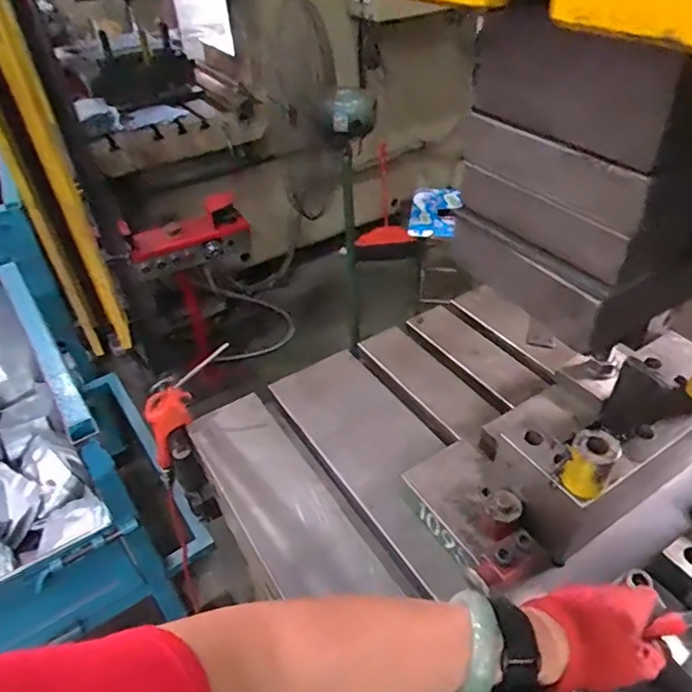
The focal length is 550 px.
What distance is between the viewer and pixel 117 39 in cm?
138.2

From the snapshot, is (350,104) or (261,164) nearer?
(350,104)

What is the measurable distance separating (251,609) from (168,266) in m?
1.326

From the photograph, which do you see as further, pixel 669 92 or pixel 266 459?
pixel 266 459

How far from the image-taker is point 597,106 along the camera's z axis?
171 millimetres

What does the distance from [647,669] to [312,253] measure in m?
1.900

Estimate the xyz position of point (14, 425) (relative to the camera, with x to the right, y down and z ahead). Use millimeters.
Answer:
(-644, 155, 1065)

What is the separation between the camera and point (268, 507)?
719 mm

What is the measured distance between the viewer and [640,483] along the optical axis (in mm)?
593

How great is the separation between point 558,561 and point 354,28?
1.808 m

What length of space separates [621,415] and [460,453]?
0.199 meters

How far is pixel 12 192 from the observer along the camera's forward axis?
3.963 feet

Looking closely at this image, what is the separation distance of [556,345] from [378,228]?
145.4cm

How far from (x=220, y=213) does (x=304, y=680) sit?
1.355m

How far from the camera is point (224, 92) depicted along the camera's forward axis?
1.558 metres

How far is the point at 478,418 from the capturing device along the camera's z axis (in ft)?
2.550

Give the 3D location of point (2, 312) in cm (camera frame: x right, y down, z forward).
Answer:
(-64.5, -6.2, 103.0)

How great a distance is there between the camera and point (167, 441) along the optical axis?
0.763 m

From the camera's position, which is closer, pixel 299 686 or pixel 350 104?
pixel 299 686

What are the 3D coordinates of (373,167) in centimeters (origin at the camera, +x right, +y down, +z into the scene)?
(11.6, -74.4, 229.0)

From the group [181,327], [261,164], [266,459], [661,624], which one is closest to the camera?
[661,624]

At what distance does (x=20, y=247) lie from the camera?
3.803 feet

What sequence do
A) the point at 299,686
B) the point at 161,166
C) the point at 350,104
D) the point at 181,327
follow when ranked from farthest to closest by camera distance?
the point at 181,327, the point at 161,166, the point at 350,104, the point at 299,686
